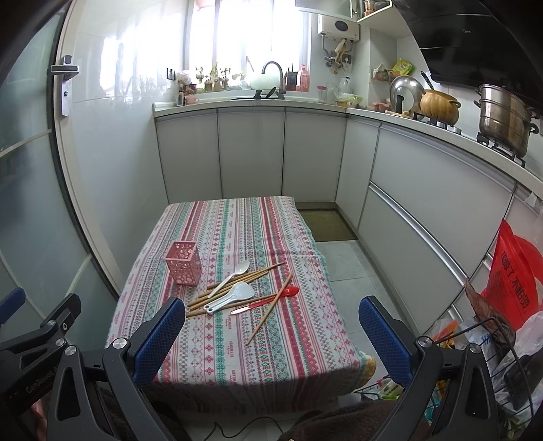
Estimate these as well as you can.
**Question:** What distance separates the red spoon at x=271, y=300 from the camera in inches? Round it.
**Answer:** Around 20in

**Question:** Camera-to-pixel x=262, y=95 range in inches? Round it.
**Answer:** Around 43in

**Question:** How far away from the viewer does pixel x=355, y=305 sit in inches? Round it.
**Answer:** Around 34in

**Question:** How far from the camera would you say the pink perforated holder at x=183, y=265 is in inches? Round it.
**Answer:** Around 19in

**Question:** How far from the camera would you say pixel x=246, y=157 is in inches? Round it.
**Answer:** Around 49in

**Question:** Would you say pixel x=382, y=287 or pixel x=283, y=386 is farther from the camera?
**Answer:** Pixel x=382, y=287

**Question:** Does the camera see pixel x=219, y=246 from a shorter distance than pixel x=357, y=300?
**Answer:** Yes

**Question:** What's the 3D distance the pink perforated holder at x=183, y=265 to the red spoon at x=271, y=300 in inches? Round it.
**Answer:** Around 9in

